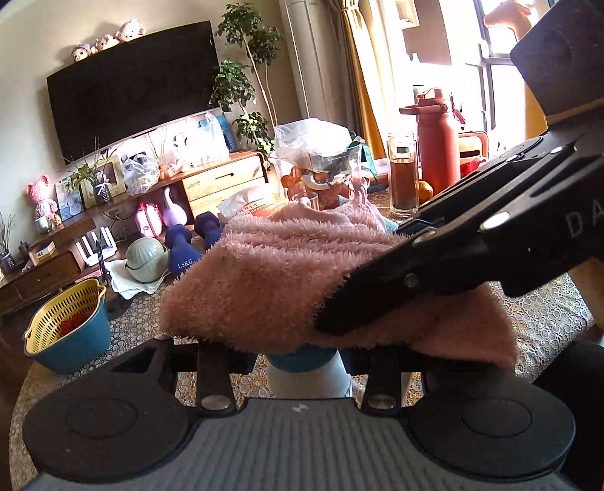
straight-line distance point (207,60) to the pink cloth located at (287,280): 1.93 m
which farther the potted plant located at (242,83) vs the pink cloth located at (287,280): The potted plant
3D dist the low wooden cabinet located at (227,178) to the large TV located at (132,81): 0.93 m
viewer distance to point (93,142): 1.34 m
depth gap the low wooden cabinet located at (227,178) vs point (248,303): 1.52 m
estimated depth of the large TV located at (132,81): 1.30 m
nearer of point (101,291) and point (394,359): Point (394,359)
